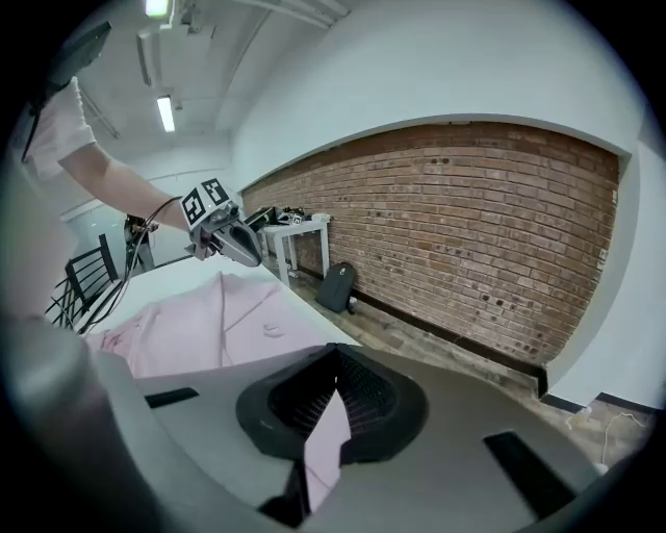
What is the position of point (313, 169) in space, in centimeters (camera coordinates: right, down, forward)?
(-23.7, -102.3, 145.4)

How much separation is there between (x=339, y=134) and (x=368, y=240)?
0.86m

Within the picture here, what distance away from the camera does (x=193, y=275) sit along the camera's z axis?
0.41 metres

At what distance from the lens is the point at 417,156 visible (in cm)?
79.0

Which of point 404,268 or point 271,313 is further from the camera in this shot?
point 404,268

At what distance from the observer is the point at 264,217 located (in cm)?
125.2

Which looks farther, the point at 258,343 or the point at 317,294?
the point at 317,294

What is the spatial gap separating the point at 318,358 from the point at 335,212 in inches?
57.43

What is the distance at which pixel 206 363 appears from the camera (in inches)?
5.74

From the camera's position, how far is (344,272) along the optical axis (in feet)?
4.77

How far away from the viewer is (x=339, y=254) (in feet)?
5.12

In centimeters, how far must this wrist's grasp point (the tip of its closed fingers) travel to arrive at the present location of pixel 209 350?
18.5

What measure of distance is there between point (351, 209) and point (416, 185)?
0.57 meters

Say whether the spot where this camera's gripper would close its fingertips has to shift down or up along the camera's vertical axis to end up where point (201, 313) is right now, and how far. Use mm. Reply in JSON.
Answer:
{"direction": "down", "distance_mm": 27}

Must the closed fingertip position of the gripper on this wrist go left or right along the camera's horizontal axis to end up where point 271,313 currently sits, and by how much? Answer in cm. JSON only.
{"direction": "left", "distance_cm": 10.0}

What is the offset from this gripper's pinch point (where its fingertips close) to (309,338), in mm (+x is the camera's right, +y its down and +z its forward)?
(-27, 36, 82)

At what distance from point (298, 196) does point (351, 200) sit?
0.84 meters

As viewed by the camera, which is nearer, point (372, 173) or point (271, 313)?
point (271, 313)

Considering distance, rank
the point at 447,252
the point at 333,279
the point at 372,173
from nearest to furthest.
the point at 447,252
the point at 372,173
the point at 333,279

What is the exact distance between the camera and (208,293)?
281 millimetres

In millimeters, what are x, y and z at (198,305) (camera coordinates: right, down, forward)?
(-264, 70, 239)

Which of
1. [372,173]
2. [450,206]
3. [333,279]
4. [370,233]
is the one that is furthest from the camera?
[333,279]

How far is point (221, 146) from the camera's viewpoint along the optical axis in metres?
2.84

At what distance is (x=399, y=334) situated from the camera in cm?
111.0

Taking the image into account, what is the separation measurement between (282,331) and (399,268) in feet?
3.56

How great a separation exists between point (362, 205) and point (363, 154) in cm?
39.7

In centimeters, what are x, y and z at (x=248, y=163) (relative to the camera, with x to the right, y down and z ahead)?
(-162.8, -192.7, 236.2)
